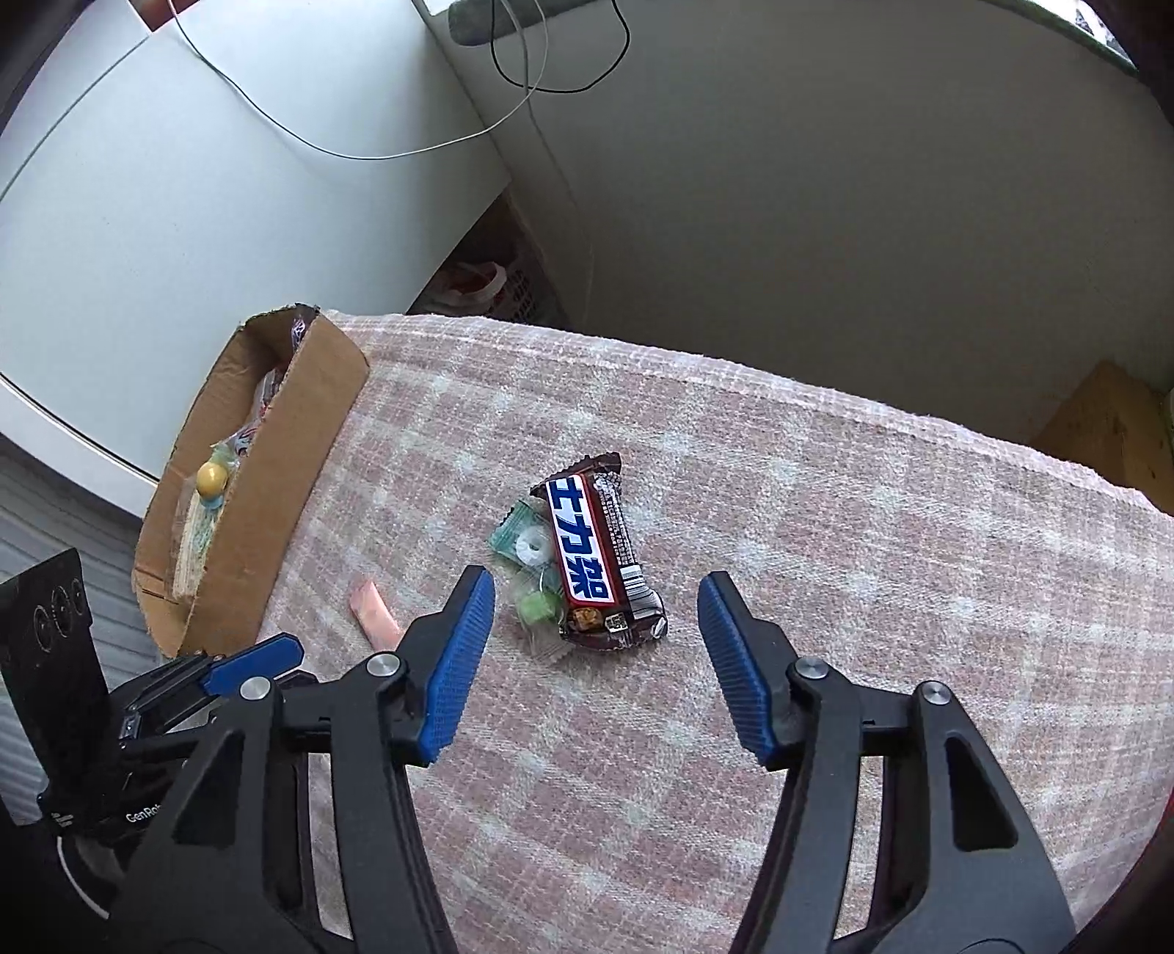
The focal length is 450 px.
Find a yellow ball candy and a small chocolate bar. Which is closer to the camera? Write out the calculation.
Yellow ball candy: at (213, 475), depth ~ 23.7 cm
Small chocolate bar: at (613, 610), depth ~ 16.3 cm
Comparison: 16.3 < 23.7
Answer: small chocolate bar
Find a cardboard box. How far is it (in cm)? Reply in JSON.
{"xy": [271, 488], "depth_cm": 22.9}
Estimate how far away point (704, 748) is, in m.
0.142
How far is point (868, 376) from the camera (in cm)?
60.8
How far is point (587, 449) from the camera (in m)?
0.211
